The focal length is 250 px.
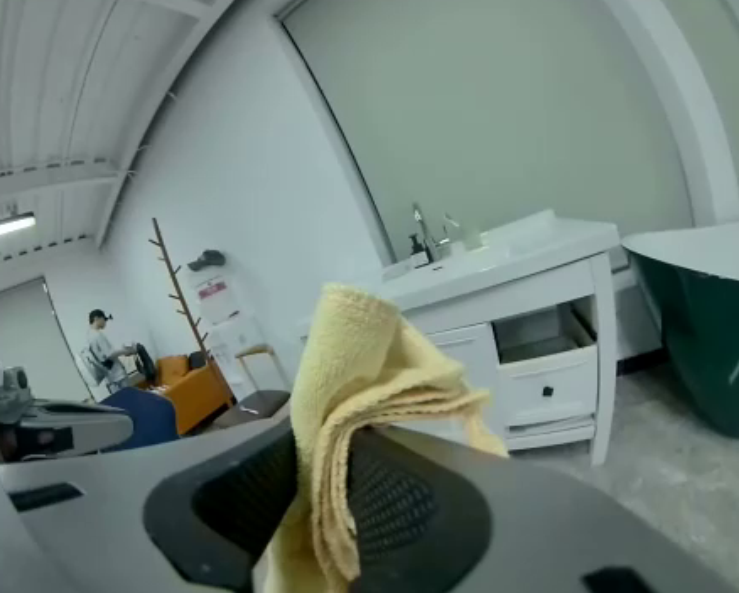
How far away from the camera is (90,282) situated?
233.2 centimetres

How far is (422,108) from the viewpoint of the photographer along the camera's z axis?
1087 mm

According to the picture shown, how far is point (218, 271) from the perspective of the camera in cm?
159.0

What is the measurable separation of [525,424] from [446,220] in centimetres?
80.5

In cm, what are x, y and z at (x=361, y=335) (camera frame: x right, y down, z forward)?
(-0.3, 1.5, 9.7)

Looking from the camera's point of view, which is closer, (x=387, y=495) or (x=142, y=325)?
(x=387, y=495)

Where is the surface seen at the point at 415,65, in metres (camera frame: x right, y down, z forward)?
(0.270, -1.136, 1.016)

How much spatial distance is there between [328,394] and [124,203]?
3.585 meters

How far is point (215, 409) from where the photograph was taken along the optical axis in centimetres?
189.3

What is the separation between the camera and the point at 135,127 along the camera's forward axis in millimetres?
1402

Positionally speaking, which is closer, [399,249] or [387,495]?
[387,495]

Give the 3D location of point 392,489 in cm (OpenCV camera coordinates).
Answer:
(0.9, 6.3, 7.4)

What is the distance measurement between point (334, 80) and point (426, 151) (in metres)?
0.671

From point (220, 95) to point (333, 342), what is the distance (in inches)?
79.24

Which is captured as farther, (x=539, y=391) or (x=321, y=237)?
(x=321, y=237)

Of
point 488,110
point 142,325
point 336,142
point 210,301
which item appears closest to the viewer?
point 488,110

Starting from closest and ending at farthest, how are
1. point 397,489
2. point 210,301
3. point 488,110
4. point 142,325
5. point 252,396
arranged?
point 397,489
point 488,110
point 252,396
point 210,301
point 142,325

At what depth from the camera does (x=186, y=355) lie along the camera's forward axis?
2268 millimetres

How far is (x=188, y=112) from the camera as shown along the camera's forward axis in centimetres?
136.7

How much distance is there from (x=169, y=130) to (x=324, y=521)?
101.65 inches

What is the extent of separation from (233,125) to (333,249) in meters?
1.055

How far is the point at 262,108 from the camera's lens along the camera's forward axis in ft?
3.909

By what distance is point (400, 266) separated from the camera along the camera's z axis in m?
1.167
